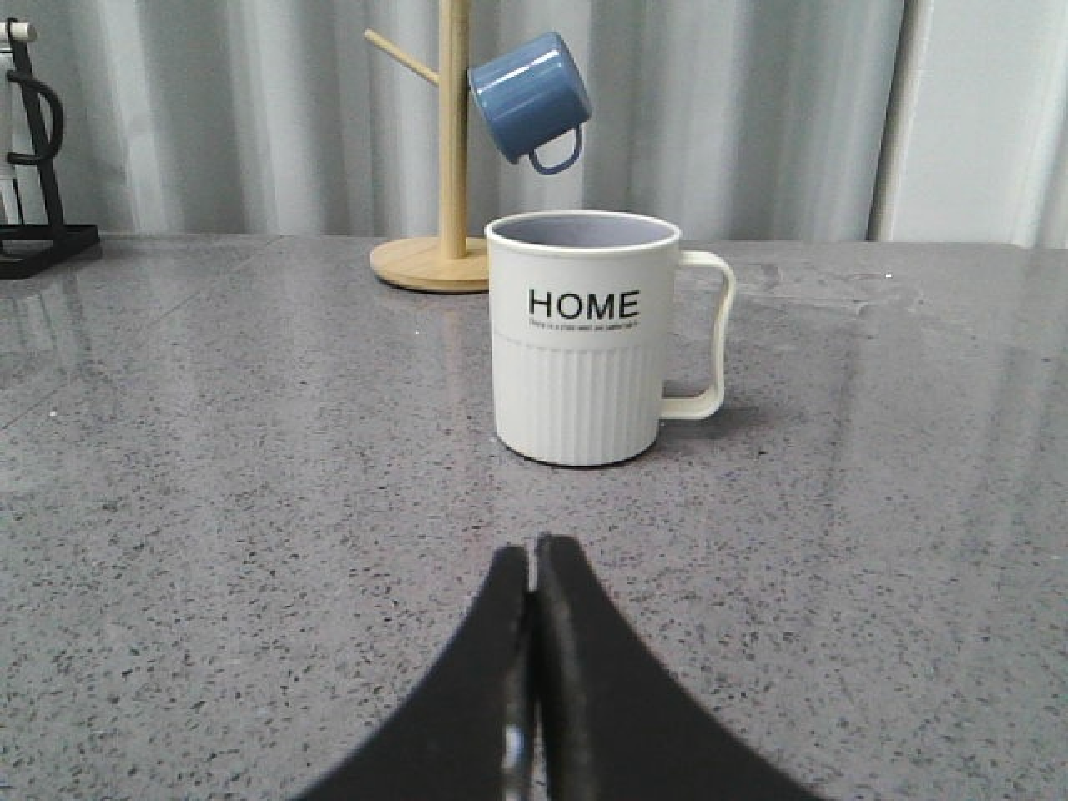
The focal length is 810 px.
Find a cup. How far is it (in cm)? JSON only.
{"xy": [586, 334], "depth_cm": 31.7}
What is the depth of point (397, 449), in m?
0.36
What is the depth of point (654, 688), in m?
0.08
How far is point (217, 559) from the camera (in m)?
0.28
